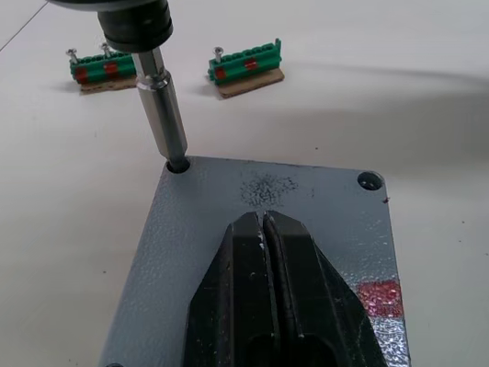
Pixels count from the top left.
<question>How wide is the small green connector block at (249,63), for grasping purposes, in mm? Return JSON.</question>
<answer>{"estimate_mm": 15}</answer>
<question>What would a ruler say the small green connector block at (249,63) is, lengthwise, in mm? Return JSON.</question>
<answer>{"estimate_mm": 47}</answer>
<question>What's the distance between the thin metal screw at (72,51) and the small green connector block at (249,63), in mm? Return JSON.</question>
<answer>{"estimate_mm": 114}</answer>
